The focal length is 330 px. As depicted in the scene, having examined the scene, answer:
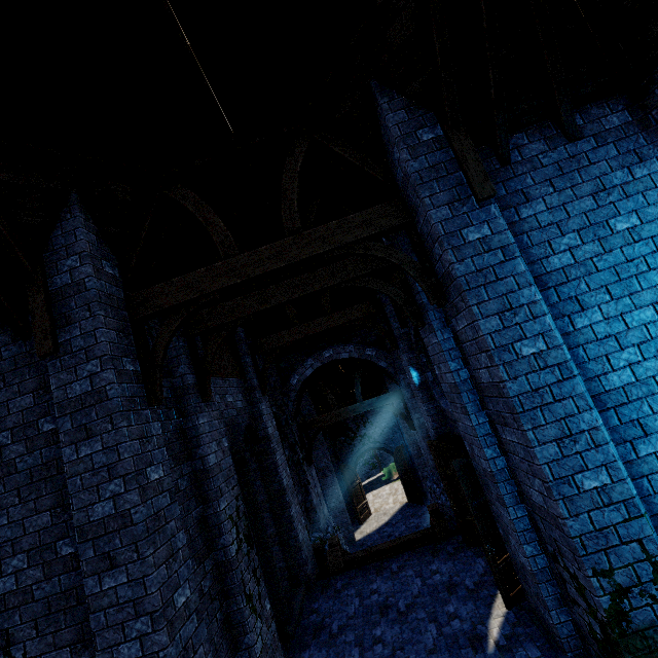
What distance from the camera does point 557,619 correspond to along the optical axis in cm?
486

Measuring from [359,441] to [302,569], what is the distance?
41.7 feet

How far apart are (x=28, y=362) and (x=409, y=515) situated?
19.1 m

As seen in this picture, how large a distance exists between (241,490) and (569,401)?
639cm

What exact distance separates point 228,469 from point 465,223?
584cm

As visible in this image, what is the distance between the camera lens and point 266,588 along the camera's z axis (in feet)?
22.3

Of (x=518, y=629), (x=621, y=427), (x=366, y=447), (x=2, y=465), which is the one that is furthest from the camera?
(x=366, y=447)

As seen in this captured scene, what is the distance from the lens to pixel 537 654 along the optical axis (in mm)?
4965

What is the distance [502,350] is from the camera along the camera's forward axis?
376cm

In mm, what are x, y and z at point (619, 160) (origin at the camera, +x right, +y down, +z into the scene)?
(3804, -2201, 4309)

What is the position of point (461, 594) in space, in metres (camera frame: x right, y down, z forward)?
(2.69, 5.42, 6.71)

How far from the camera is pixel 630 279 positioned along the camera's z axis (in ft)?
13.3

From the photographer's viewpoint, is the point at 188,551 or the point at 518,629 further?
the point at 518,629

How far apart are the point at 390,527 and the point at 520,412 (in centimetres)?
1718

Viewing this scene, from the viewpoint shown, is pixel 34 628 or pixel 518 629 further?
pixel 518 629

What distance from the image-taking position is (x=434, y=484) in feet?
39.5

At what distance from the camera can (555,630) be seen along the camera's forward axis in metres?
4.87

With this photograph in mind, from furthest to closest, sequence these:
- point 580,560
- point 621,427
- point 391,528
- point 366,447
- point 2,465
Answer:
point 366,447 → point 391,528 → point 2,465 → point 621,427 → point 580,560

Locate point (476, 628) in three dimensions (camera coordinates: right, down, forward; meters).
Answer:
(2.59, 5.27, 5.78)

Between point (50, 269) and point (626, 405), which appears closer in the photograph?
point (626, 405)

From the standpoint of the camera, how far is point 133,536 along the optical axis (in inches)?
148

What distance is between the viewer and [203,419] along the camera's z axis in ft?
19.7

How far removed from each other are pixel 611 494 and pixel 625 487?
161 millimetres
